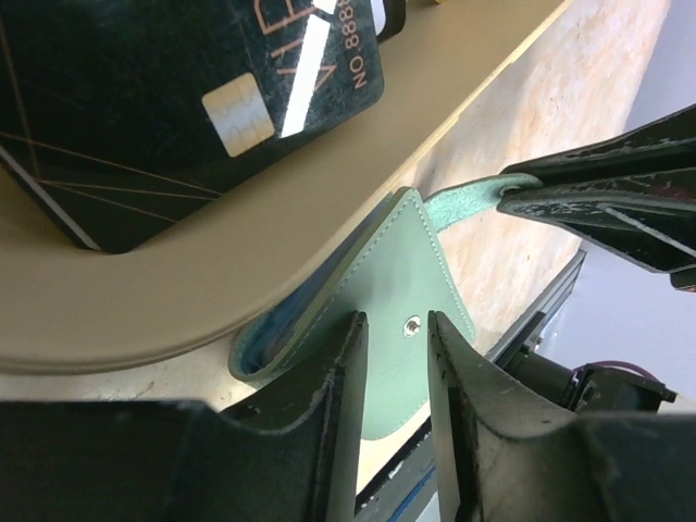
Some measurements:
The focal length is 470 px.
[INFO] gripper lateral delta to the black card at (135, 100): Left 3.3 cm
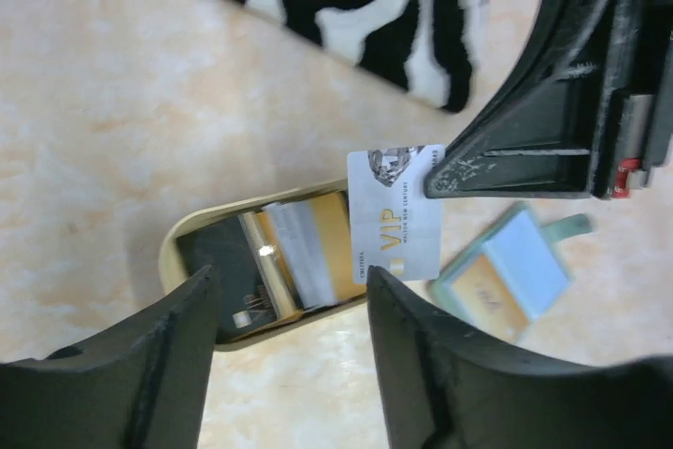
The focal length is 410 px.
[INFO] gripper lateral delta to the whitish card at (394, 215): Right 5.8 cm
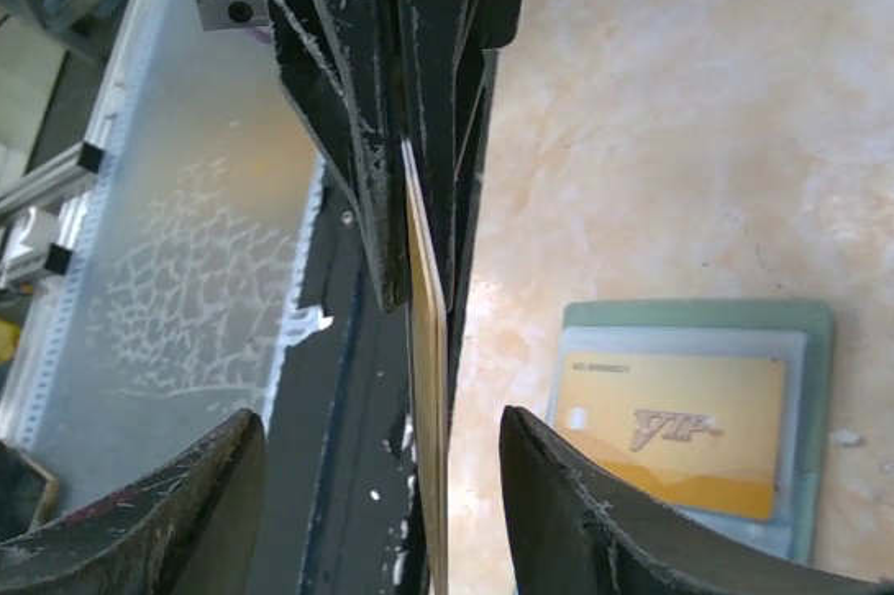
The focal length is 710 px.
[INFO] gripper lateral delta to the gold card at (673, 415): Right 10.4 cm
